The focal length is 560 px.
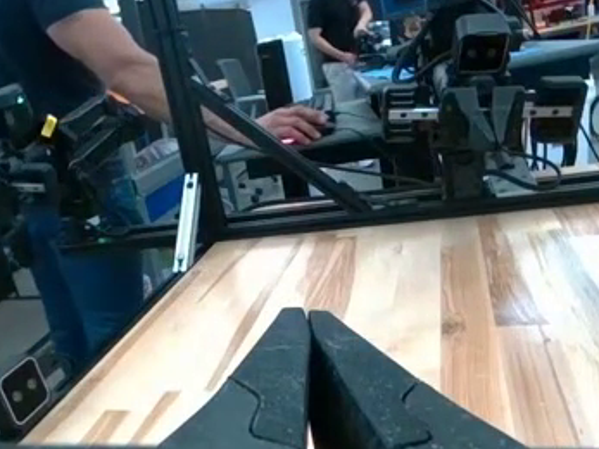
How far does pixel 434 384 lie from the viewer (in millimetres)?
430

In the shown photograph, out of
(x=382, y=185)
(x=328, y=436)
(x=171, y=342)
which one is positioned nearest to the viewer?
(x=328, y=436)

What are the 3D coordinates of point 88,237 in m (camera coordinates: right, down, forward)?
(-0.392, 0.024, 1.010)

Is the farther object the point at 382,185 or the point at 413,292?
the point at 382,185

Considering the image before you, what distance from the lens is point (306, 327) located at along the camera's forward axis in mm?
99

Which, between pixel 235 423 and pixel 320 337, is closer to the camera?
pixel 235 423

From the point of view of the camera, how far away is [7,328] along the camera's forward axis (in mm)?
2889

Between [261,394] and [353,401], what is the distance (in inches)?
0.46

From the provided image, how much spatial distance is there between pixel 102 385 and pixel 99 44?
612 millimetres

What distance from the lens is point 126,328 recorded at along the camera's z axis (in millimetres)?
643

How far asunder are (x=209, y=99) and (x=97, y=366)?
0.42m

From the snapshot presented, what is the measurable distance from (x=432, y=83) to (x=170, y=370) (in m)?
0.40

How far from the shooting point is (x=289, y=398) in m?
0.07

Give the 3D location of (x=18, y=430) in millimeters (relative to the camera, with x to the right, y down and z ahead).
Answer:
(-245, 180, 463)

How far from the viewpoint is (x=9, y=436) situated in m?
0.46

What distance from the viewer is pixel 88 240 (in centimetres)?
99.7

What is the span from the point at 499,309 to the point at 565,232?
194mm

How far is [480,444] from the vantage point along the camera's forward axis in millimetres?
59

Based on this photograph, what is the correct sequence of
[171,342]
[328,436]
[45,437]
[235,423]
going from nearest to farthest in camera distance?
1. [235,423]
2. [328,436]
3. [45,437]
4. [171,342]

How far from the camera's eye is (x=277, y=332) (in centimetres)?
9.2

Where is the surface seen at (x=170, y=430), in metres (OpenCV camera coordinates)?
(-0.103, 0.163, 0.430)

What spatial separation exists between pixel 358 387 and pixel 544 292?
50.7 centimetres

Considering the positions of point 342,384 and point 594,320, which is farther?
point 594,320
